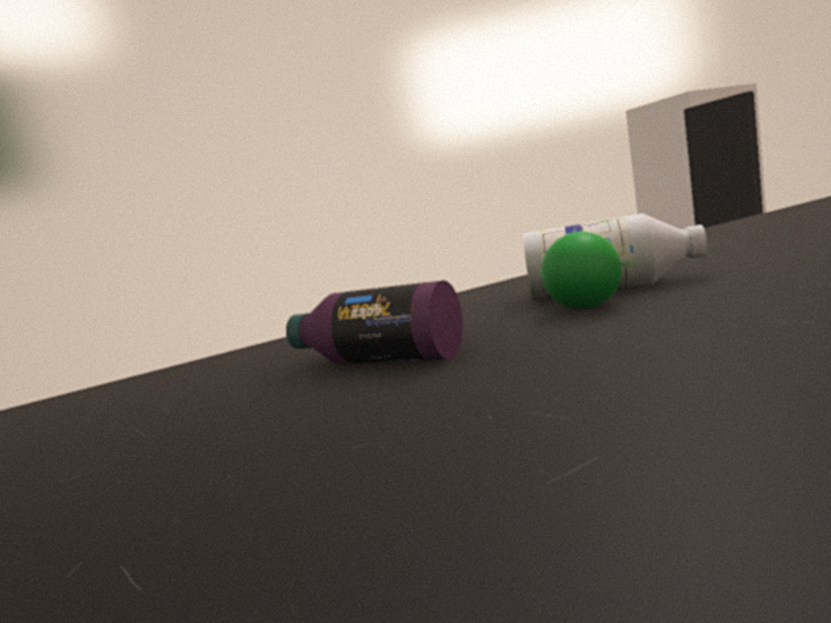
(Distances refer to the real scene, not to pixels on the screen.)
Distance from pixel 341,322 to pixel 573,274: 194 mm
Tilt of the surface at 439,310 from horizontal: 90 deg
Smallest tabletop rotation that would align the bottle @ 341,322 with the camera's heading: 62 deg
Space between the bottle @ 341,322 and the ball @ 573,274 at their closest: 92 mm
